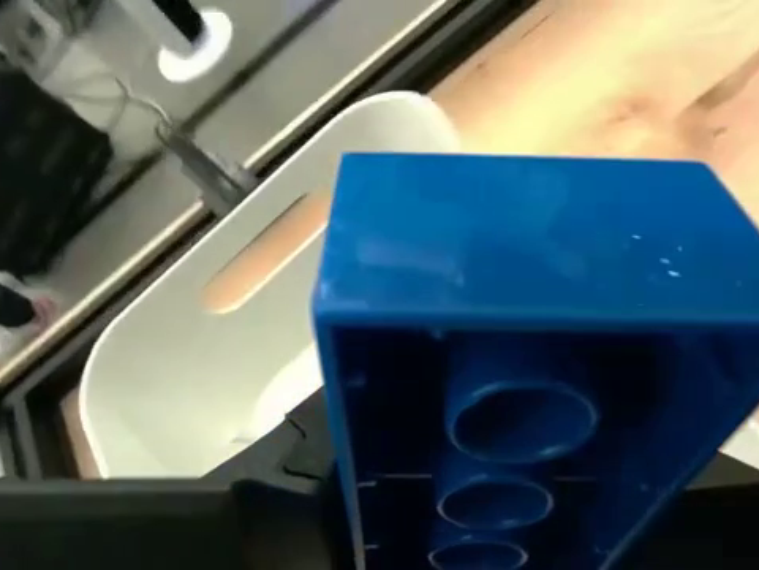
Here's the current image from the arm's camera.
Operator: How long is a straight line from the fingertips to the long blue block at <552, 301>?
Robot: I'd put it at 0.072 m.
